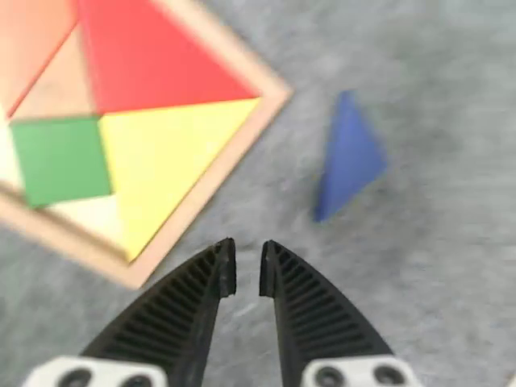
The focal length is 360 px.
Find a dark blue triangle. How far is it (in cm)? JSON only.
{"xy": [349, 156], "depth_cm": 19.4}
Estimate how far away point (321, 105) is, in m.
0.184
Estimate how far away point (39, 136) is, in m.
0.152
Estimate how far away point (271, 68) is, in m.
0.173
